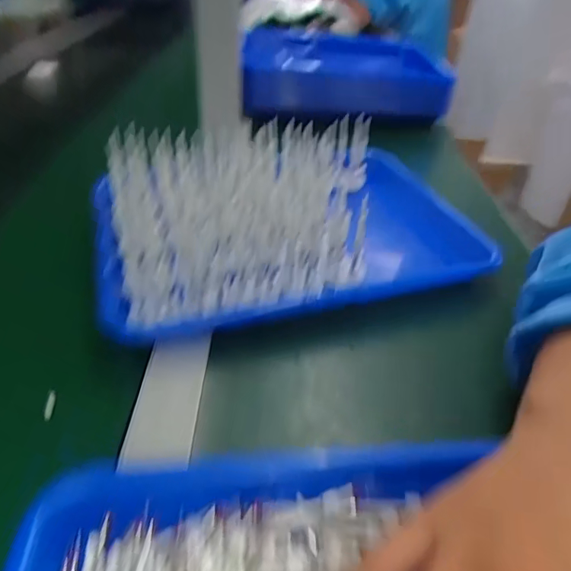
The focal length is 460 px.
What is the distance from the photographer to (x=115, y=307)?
323mm

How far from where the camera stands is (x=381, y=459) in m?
0.245

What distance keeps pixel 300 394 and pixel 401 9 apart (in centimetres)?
150.6

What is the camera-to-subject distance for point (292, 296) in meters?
0.360

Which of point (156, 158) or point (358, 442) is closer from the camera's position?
point (358, 442)

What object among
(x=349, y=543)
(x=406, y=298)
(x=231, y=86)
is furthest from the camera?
(x=231, y=86)

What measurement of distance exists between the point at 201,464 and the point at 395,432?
130mm

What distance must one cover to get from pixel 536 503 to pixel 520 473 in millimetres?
14

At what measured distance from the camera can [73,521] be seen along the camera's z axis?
215 mm

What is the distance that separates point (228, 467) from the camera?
0.788ft

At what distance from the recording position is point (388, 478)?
0.800ft

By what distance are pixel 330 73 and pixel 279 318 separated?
470 millimetres

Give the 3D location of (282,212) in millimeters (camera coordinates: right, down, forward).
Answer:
(-3, -71, 448)

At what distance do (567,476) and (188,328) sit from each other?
9.17 inches

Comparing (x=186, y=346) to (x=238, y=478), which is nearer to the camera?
(x=238, y=478)

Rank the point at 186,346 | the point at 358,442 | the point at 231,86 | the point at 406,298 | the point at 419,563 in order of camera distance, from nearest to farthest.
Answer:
1. the point at 419,563
2. the point at 358,442
3. the point at 186,346
4. the point at 406,298
5. the point at 231,86

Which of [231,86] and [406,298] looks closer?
[406,298]

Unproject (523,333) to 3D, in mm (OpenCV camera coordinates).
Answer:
(138, 28, 269)

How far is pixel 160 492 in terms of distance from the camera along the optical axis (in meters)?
0.228

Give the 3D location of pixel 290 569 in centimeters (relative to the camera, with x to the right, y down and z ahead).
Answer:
(0.2, 12.8, 20.9)

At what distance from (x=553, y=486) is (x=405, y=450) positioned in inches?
2.97

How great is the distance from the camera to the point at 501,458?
203 millimetres

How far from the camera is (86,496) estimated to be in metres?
0.220
